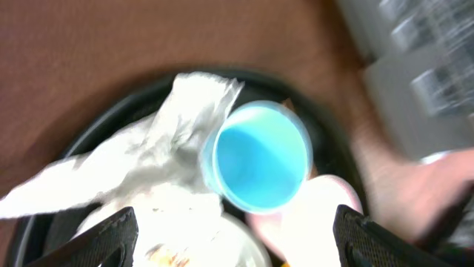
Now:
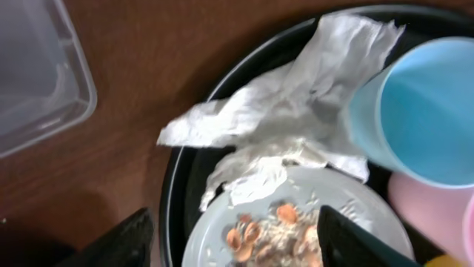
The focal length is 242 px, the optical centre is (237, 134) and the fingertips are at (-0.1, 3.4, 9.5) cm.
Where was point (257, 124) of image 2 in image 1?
[124, 176]
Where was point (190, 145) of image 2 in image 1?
[43, 212]
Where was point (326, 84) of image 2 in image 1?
[185, 134]
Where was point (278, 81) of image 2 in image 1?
[140, 134]
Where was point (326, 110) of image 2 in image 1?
[189, 156]
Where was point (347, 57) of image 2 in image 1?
[201, 110]
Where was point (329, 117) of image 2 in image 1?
[192, 162]
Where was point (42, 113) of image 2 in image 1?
out of view
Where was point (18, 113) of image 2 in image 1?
out of view
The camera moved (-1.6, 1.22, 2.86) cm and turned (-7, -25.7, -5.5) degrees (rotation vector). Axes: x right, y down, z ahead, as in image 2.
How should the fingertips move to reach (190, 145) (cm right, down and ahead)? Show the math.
Match in image 1: (43, 212)
Lens distortion: small, but the shift is too small to rely on once the turn is undone
Depth by eye ~ 19.1 cm
Right of the camera = (x - centre x) * depth / focal length = (190 - 237) * 19.1 / 242 = -3.7 cm
Down from the camera = (y - centre y) * depth / focal length = (145 - 134) * 19.1 / 242 = 0.9 cm
From the fingertips = (right, down, depth) - fingertips = (-3.7, 0.9, 19.1) - (-0.1, 3.4, 9.5) = (-3.6, -2.5, 9.6) cm
If I closed now, would that point be between the fingertips? no
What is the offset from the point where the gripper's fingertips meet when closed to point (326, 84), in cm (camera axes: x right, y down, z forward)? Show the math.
Match in image 1: (185, 134)
Lens distortion: small
With the camera's turn undone = (185, 134) rotated by (7, 25.7, 5.5) degrees = (297, 104)
Parallax in x = 297 - 326 = -29 px
Pixels from centre = 297 - 237 = 60 px
Depth = (focal length * move right - pixels from centre * move ahead) / parallax = (242 * (-1.6) - 60 * 2.86) / (-29) = (-387.2 - 171.6) / (-29) = -558.8 / (-29) = 19.3 cm
Right of the camera = (x - centre x) * depth / focal length = (326 - 237) * 19.3 / 242 = 7.1 cm
Down from the camera = (y - centre y) * depth / focal length = (84 - 134) * 19.3 / 242 = -4.0 cm
From the fingertips = (right, down, depth) - fingertips = (7.1, -4.0, 19.3) - (-0.1, 3.4, 9.5) = (7.2, -7.4, 9.8) cm
If I closed now, would that point be between the fingertips? no
